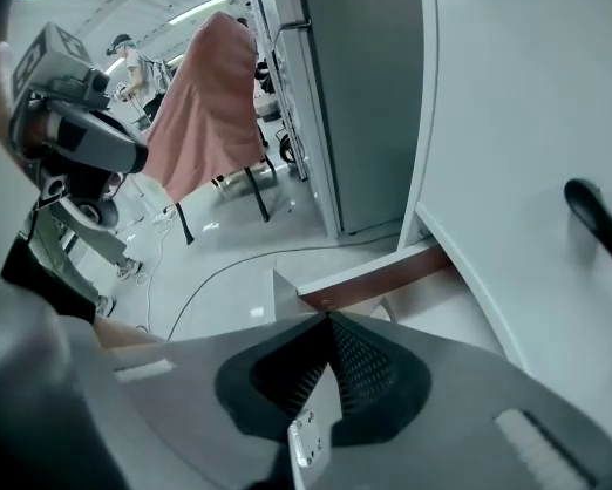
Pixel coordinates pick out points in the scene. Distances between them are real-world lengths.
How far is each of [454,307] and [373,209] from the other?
0.474 m

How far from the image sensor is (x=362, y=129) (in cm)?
37.9

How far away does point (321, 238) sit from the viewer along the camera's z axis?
2.539 ft

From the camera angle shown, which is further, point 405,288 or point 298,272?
point 298,272

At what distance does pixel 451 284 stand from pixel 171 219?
1650 millimetres

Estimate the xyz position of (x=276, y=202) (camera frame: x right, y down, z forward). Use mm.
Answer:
(-180, -251, 1029)

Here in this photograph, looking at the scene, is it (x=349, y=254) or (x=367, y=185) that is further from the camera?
(x=349, y=254)

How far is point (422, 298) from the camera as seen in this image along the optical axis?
0.227 meters

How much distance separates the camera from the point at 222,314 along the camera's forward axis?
0.673 meters

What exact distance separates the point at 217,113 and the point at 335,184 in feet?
1.769

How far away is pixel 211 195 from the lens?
4.324 feet

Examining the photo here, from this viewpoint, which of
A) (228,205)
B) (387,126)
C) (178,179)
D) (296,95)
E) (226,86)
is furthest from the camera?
(228,205)

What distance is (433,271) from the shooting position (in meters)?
0.225

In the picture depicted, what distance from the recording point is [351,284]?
0.202 m

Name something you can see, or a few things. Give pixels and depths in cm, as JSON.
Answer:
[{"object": "pink cloth", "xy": [206, 106], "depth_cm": 50.1}, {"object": "tall grey cabinet", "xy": [357, 70], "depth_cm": 26.6}]

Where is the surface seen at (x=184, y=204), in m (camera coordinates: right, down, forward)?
(-1.038, -0.317, 1.357)

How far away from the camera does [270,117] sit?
269.9cm

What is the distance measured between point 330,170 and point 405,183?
0.293 m
